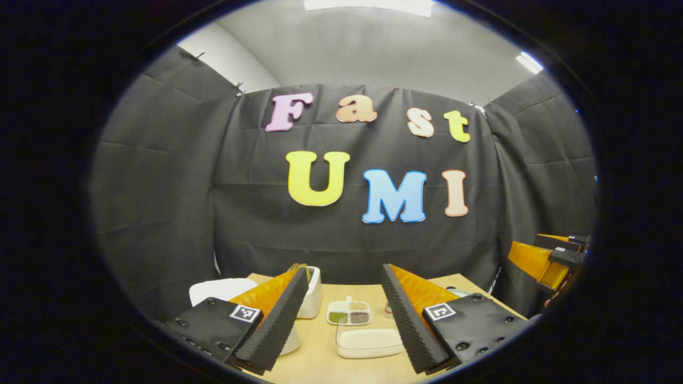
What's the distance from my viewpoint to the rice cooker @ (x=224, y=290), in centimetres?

About 37.1 centimetres.

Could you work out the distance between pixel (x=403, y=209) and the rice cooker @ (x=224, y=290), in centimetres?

About 93.7 centimetres.

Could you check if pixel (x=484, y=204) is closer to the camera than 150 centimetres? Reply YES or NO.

YES.

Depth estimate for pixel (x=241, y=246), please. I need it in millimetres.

About 869 millimetres.

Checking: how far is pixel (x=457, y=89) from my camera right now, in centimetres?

About 166.6 centimetres.

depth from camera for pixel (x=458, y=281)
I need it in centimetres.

About 67.9 centimetres.

